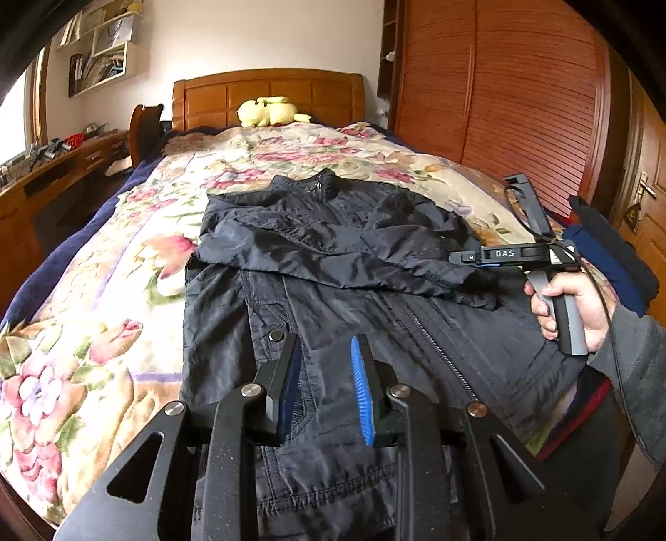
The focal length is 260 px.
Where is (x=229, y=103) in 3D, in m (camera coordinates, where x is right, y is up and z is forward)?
(-0.668, 1.222, 1.380)

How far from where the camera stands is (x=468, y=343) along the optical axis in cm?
24.3

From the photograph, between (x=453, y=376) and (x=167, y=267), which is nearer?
(x=453, y=376)

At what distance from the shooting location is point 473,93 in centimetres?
82.5

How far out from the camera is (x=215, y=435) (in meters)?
0.055

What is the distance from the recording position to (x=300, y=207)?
0.508 m

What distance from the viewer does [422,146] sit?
129.9 cm

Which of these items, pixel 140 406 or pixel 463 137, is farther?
pixel 463 137

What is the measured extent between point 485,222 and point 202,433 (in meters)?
0.711

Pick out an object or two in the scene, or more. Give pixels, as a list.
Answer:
- bed (104, 340)

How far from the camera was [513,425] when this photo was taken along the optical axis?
15.6 centimetres

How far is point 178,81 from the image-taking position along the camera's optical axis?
1.173 metres

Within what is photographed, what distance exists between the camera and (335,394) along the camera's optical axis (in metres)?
0.193

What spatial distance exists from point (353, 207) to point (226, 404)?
0.503 metres

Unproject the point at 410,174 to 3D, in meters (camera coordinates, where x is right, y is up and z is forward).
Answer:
(0.294, 0.368, 0.811)

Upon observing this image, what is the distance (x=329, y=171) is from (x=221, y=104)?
4.603 ft

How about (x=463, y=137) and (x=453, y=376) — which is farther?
(x=463, y=137)

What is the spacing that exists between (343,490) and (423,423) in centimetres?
11.8
